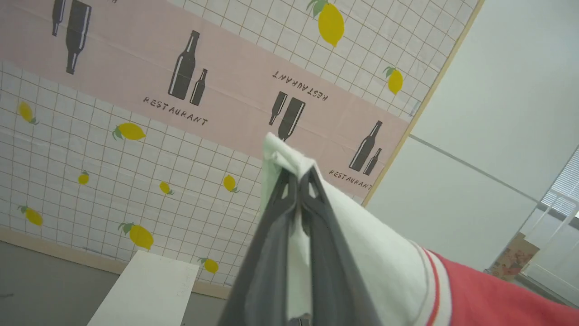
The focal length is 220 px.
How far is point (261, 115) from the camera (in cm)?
67.1
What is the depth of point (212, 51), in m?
0.60
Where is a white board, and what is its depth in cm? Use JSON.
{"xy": [144, 294], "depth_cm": 65.5}
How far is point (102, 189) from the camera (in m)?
0.69
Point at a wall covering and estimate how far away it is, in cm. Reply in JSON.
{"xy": [136, 149], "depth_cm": 65.7}
